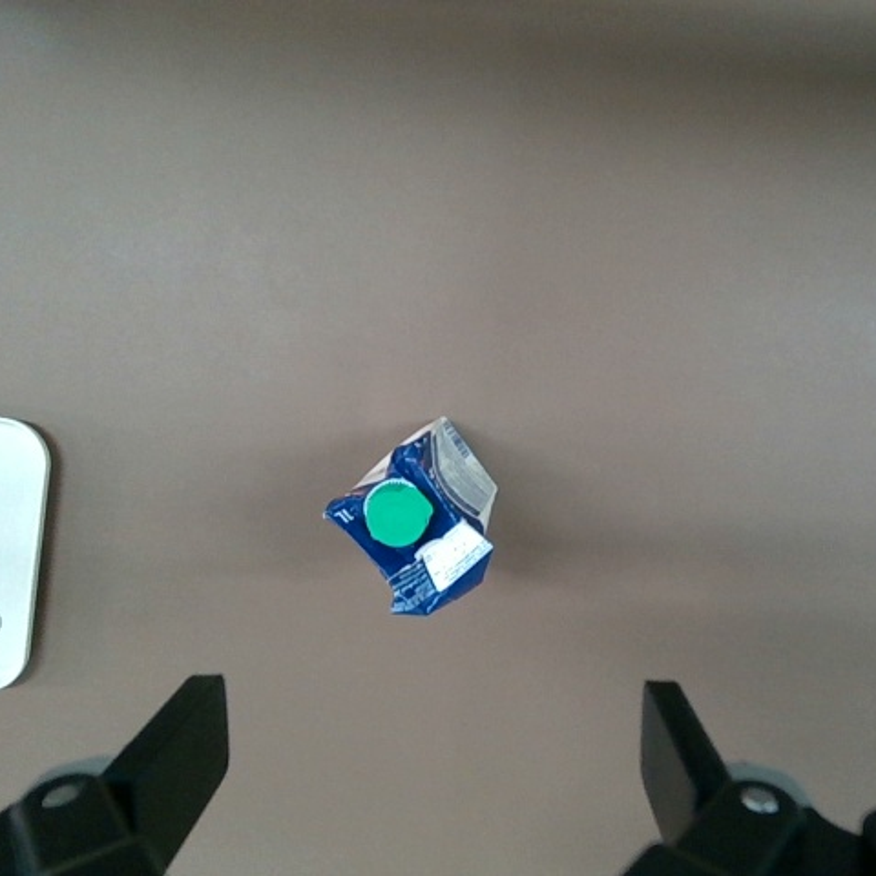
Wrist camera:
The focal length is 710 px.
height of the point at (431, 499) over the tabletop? About 182mm
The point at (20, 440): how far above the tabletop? About 0mm
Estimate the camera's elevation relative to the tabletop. About 545mm
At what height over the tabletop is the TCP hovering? About 388mm
